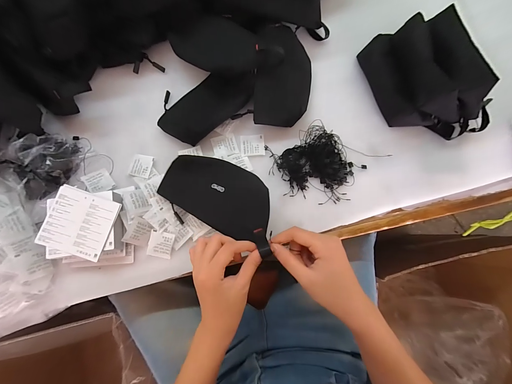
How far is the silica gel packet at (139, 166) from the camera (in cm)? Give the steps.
Opposite edges: (143, 155), (139, 177)
Actual span ≈ 4.0 cm
Apparent span = √((143 − 139)² + (177 − 155)²) = 22 px
Focal length ≈ 230 px
Distance from the camera = focal length × actual span ÷ apparent span = 230 × 4.0 ÷ 22 = 41.8 cm
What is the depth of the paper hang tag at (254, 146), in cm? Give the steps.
Opposite edges: (240, 145), (264, 145)
Actual span ≈ 4.3 cm
Apparent span = 264 − 240 = 24 px
Distance from the camera = focal length × actual span ÷ apparent span = 230 × 4.3 ÷ 24 = 41.2 cm
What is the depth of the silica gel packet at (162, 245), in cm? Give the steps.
Opposite edges: (163, 231), (157, 257)
Actual span ≈ 4.2 cm
Apparent span = √((163 − 157)² + (257 − 231)²) = 27 px
Distance from the camera = focal length × actual span ÷ apparent span = 230 × 4.2 ÷ 27 = 35.8 cm
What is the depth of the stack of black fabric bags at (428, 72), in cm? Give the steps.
Opposite edges: (413, 14), (479, 131)
Actual span ≈ 22.5 cm
Apparent span = √((479 − 413)² + (131 − 14)²) = 134 px
Distance from the camera = focal length × actual span ÷ apparent span = 230 × 22.5 ÷ 134 = 38.6 cm
